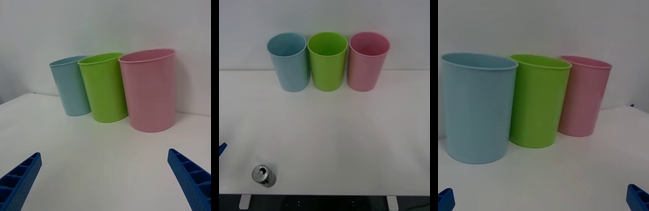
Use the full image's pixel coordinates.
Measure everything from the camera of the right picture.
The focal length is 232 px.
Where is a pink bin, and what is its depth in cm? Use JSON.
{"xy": [583, 95], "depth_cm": 67.1}
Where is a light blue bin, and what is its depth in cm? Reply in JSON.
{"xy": [477, 108], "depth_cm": 47.3}
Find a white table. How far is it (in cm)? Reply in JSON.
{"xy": [549, 203], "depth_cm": 45.4}
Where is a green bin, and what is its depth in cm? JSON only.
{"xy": [539, 100], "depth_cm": 57.3}
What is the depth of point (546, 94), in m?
0.57
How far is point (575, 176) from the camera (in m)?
0.55
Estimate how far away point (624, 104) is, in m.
1.10
